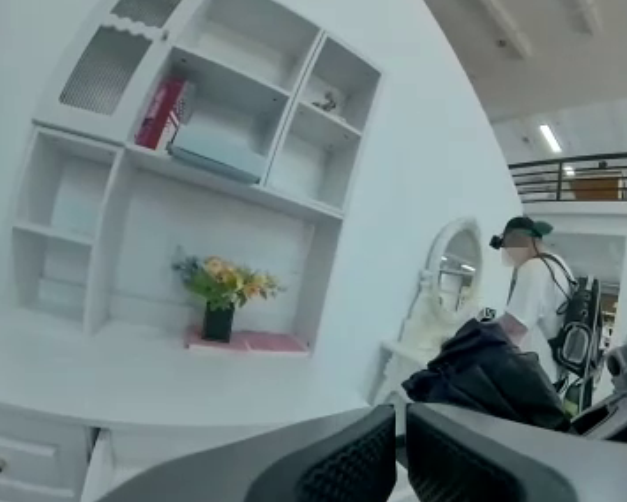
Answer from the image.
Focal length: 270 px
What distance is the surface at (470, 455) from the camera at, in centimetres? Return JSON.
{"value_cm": 5.5}
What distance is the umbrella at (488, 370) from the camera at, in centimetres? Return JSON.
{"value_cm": 14.8}
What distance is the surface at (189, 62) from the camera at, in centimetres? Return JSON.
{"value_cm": 75.2}
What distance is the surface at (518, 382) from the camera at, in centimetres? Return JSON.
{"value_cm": 13.2}
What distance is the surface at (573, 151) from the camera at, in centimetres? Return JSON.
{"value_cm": 370.7}
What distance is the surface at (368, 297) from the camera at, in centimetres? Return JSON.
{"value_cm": 127.3}
